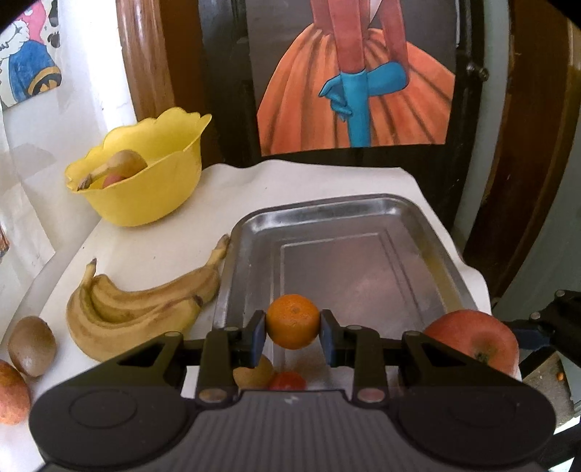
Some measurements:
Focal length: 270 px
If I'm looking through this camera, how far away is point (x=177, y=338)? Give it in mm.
93 mm
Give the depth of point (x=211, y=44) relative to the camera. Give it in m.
0.458 m
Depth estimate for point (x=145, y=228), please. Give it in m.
0.323 m
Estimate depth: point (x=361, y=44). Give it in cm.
51.0 cm
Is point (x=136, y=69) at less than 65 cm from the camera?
Yes
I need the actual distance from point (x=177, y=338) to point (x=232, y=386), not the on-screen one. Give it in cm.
4.2 cm
